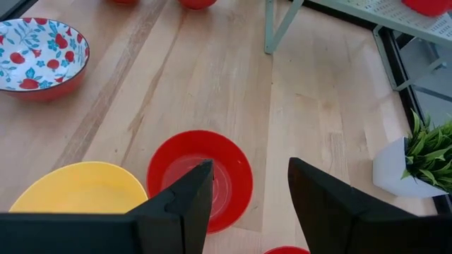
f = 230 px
Suppose the right side of the image were blacked out. Would the white floral bowl at pixel (44, 49) be hidden?
Answer:
no
Does dragging the white floral bowl at pixel (44, 49) rightward take it away from the middle of the image?
Answer:
no
